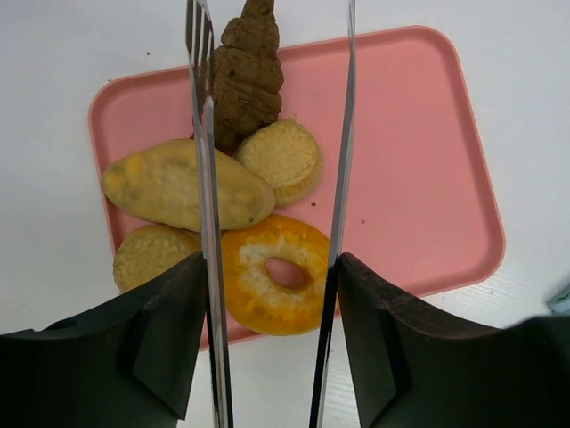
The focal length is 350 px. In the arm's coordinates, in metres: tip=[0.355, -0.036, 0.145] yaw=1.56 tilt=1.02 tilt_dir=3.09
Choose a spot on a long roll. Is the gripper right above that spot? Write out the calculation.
Long roll: at (174, 183)
Spot straight below the gripper: (269, 259)
Error right in the image ≈ -0.065 m
Error up in the image ≈ 0.051 m
Image right, in the arm's axes = (cos(yaw), sin(yaw)) = (cos(1.56), sin(1.56)) = (0.011, 1.000)
Image up, in the arm's axes = (-sin(yaw), cos(yaw)) = (-1.000, 0.011)
Move = error right · image right + error up · image up = -0.065 · (0.011, 1.000) + 0.051 · (-1.000, 0.011) = (-0.052, -0.064) m
Goal = tip + move = (0.355, -0.036) + (-0.052, -0.064) = (0.303, -0.100) m
Length of the move = √((-0.052)² + (-0.064)²) = 0.082 m
Lined up (within 0.02 m)? 0.082 ≥ 0.02, so no
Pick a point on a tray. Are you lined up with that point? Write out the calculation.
Tray: at (419, 160)
Spot straight below the gripper: (269, 259)
Error right in the image ≈ 0.125 m
Error up in the image ≈ 0.081 m
Image right, in the arm's axes = (cos(yaw), sin(yaw)) = (cos(1.56), sin(1.56)) = (0.011, 1.000)
Image up, in the arm's axes = (-sin(yaw), cos(yaw)) = (-1.000, 0.011)
Move = error right · image right + error up · image up = 0.125 · (0.011, 1.000) + 0.081 · (-1.000, 0.011) = (-0.080, 0.126) m
Goal = tip + move = (0.355, -0.036) + (-0.080, 0.126) = (0.275, 0.090) m
Length of the move = √((-0.080)² + 0.126²) = 0.149 m
Lined up (within 0.02 m)? 0.149 ≥ 0.02, so no
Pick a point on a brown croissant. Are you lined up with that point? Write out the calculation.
Brown croissant: at (245, 76)
Spot straight below the gripper: (269, 259)
Error right in the image ≈ -0.016 m
Error up in the image ≈ 0.119 m
Image right, in the arm's axes = (cos(yaw), sin(yaw)) = (cos(1.56), sin(1.56)) = (0.011, 1.000)
Image up, in the arm's axes = (-sin(yaw), cos(yaw)) = (-1.000, 0.011)
Move = error right · image right + error up · image up = -0.016 · (0.011, 1.000) + 0.119 · (-1.000, 0.011) = (-0.119, -0.015) m
Goal = tip + move = (0.355, -0.036) + (-0.119, -0.015) = (0.236, -0.051) m
Length of the move = √((-0.119)² + (-0.015)²) = 0.120 m
Lined up (within 0.02 m)? 0.120 ≥ 0.02, so no
